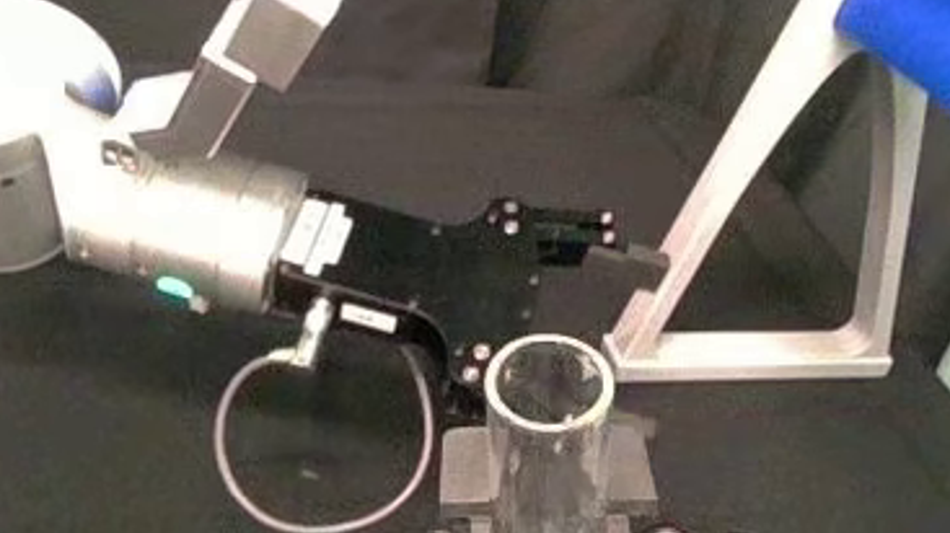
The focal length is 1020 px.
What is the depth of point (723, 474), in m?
0.49
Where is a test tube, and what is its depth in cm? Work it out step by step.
Location: (547, 381)
Edges: (495, 501), (604, 501)
Apparent span = 604 - 495 = 109 px
Physical span ≈ 1.7 cm
Depth = focal length * physical span / apparent span = 1020 * 1.7 / 109 = 15.9 cm
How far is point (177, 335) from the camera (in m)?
0.52
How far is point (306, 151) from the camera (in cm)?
72.0
